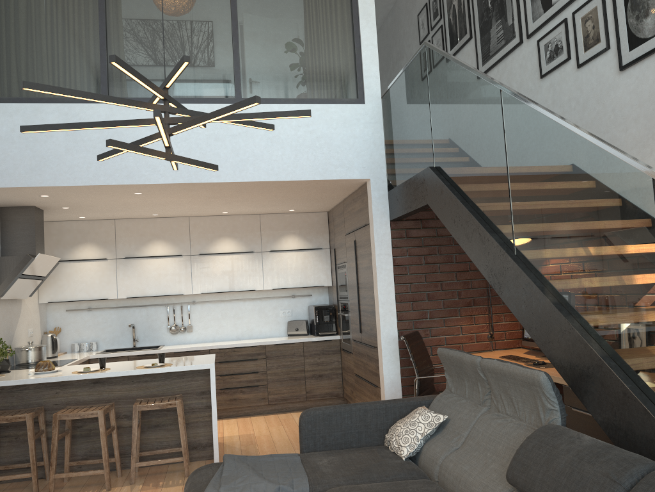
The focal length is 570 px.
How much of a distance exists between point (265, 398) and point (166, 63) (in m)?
3.82

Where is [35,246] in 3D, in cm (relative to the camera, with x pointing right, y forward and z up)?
(-284, 552, 0)

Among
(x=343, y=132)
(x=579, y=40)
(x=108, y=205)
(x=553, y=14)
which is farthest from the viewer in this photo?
(x=108, y=205)

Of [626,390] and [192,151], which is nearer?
[626,390]

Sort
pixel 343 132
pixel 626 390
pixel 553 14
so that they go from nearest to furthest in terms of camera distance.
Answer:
1. pixel 626 390
2. pixel 553 14
3. pixel 343 132

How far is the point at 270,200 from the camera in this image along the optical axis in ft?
19.9

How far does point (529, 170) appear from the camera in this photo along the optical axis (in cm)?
294

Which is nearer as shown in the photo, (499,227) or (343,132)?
(499,227)

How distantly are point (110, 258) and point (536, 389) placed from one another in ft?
17.8

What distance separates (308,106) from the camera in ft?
16.9

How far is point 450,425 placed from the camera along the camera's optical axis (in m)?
3.35

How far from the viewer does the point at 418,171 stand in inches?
178

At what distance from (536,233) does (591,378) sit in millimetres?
781

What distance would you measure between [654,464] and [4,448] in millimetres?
4734

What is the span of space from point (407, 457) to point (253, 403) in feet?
11.8

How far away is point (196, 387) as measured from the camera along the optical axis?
16.3ft

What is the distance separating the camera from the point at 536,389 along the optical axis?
2.63 metres

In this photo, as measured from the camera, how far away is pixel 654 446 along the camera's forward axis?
6.92 feet

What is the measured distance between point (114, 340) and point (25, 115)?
124 inches

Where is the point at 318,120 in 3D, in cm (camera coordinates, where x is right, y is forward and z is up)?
(-8, 516, 114)

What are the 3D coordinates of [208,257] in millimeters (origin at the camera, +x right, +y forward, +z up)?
(-1453, 6909, -144)

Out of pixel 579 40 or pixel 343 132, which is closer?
pixel 579 40

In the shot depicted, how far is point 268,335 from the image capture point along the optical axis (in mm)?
7281
